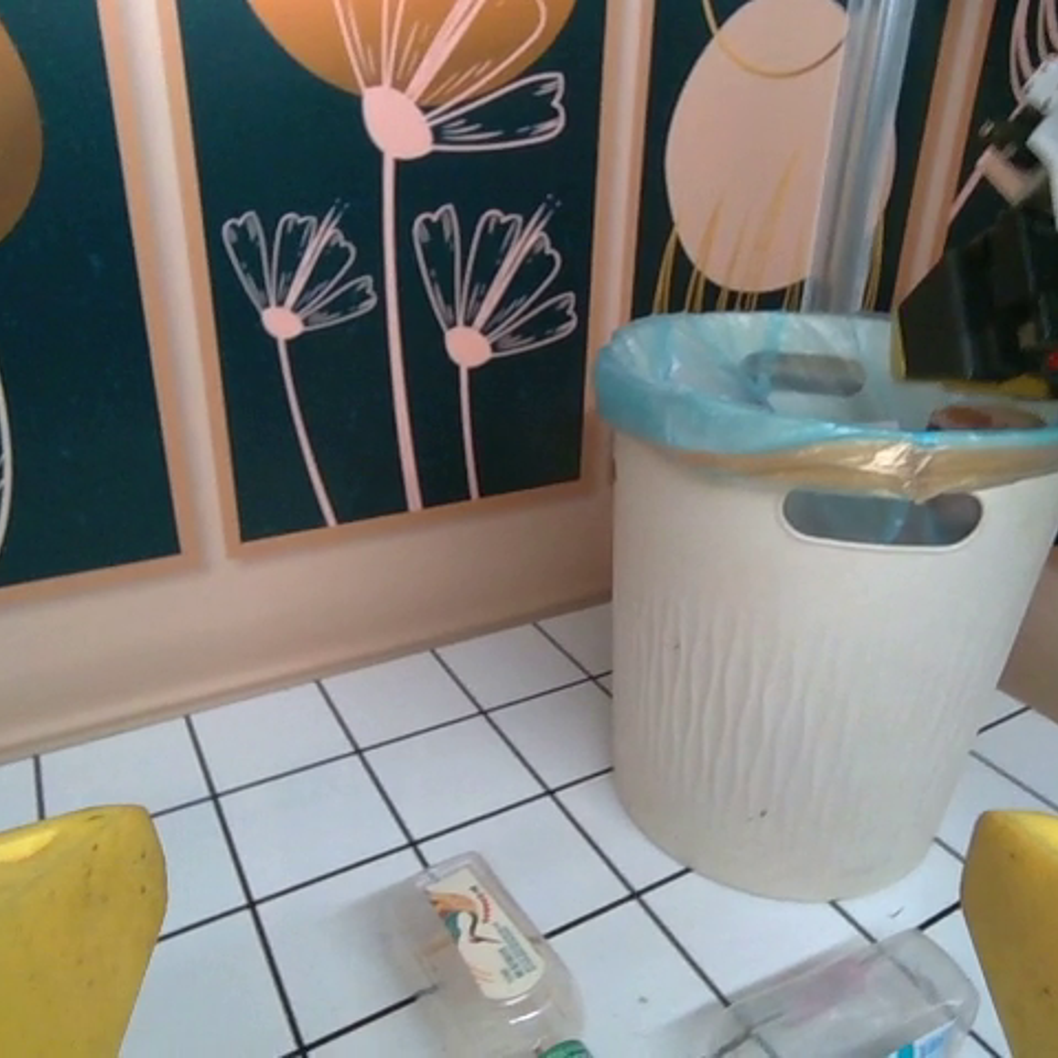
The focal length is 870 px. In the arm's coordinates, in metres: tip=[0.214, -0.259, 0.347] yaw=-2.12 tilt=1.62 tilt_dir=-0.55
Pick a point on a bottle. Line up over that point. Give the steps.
Bottle: pixel (499, 992)
Spot straight below the gripper: below the image
Offset right in the image ≈ -0.010 m
Offset up in the image ≈ 0.202 m
Image right, in the arm's axes = (cos(yaw), sin(yaw)) = (cos(-2.12), sin(-2.12)) = (-0.522, -0.853)
Image up, in the arm's axes = (-sin(yaw), cos(yaw)) = (0.853, -0.522)
Move = offset right * image right + offset up * image up = -0.010 * (-0.522, -0.853) + 0.202 * (0.853, -0.522) = (0.178, -0.097) m
New position = tip + move = (0.214, -0.259) + (0.178, -0.097) = (0.392, -0.356) m
Length of the move = sqrt(0.178^2 + (-0.097)^2) = 0.203 m
Lined up before the move (within 0.02 m)? 0.203 >= 0.02, so no
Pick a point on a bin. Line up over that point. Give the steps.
Bin: pixel (827, 563)
Spot straight below the gripper: below the image
Offset right in the image ≈ 0.131 m
Offset up in the image ≈ 0.292 m
Image right, in the arm's axes = (cos(yaw), sin(yaw)) = (cos(-2.12), sin(-2.12)) = (-0.522, -0.853)
Image up, in the arm's axes = (-sin(yaw), cos(yaw)) = (0.853, -0.522)
Move = offset right * image right + offset up * image up = 0.131 * (-0.522, -0.853) + 0.292 * (0.853, -0.522) = (0.181, -0.264) m
New position = tip + move = (0.214, -0.259) + (0.181, -0.264) = (0.395, -0.523) m
Length of the move = sqrt(0.181^2 + (-0.264)^2) = 0.320 m
Lined up before the move (within 0.02 m)? 0.320 >= 0.02, so no
